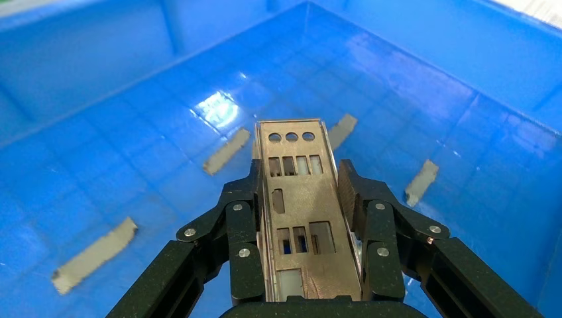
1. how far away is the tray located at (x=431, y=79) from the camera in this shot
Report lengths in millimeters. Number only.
272
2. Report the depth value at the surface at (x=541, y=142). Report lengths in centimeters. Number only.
23.8
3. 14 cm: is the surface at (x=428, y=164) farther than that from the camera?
Yep
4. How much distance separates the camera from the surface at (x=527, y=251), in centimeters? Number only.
18.3
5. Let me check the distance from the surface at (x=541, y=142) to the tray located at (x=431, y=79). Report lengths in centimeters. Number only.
10.2
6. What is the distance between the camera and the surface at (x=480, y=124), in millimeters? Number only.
245
